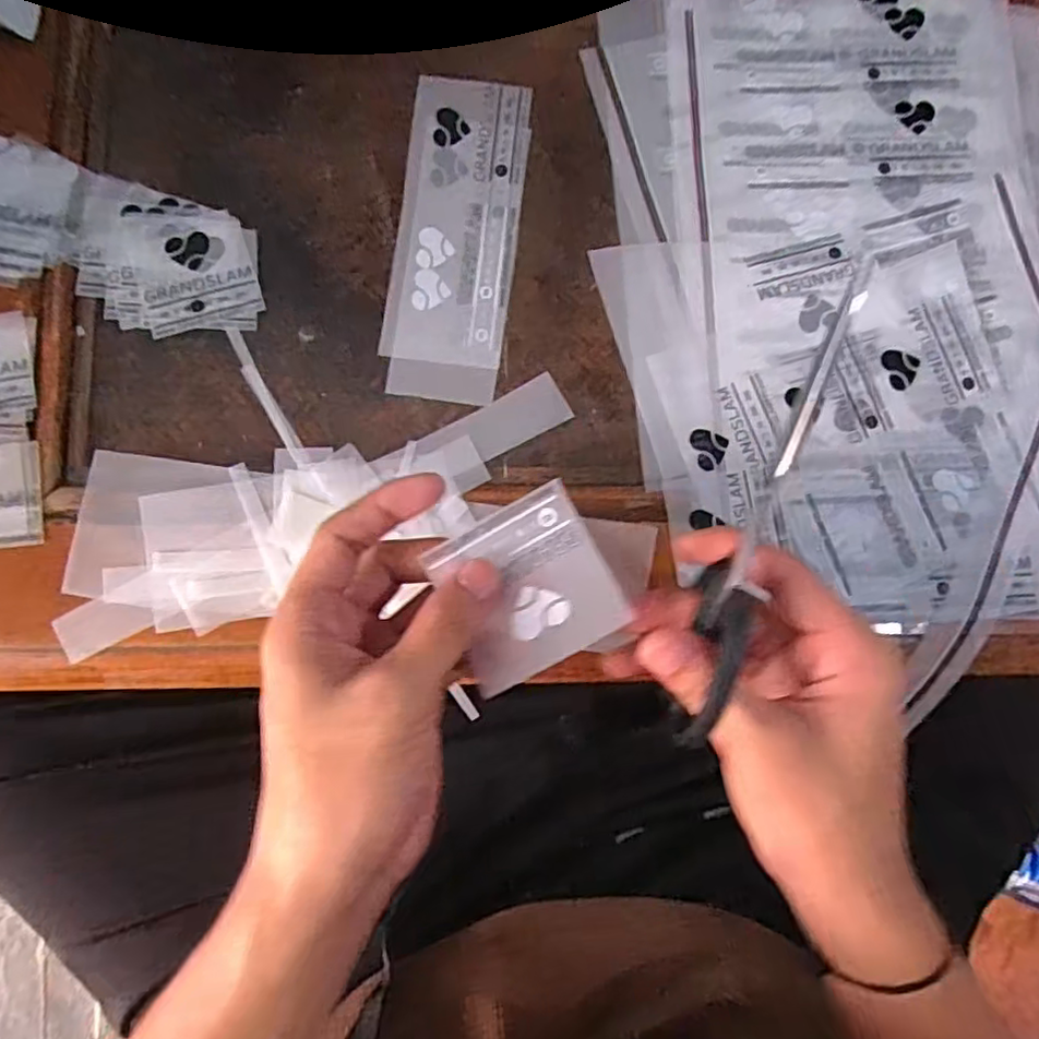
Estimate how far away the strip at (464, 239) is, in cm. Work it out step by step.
Endpoints: (478, 81), (433, 400)
Real size ~ 17.5 cm
Size in the image = sqrt((478 - 433)**2 + (400 - 81)**2) = 322 px
Focal length ~ 700 px
Distance from the camera = focal length * real size / size in the image = 700 * 17.5 / 322 = 38.0 cm
